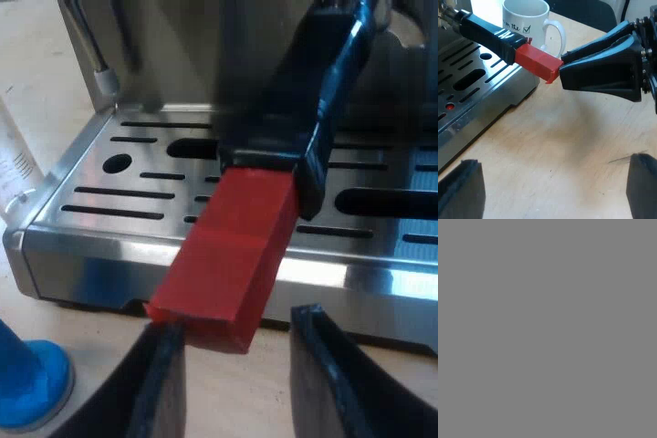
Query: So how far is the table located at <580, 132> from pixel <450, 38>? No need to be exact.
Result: Approximately 24cm.
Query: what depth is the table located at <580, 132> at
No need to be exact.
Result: Approximately 42cm.
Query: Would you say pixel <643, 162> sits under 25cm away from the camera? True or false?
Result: True.
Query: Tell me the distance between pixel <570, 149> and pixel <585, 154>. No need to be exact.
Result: Approximately 2cm.
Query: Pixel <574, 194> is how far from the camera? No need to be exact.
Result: Approximately 34cm.
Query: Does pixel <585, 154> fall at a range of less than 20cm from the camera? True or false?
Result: False.
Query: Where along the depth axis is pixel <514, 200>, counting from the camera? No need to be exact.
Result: Approximately 33cm.
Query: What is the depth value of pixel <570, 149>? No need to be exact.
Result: Approximately 39cm.
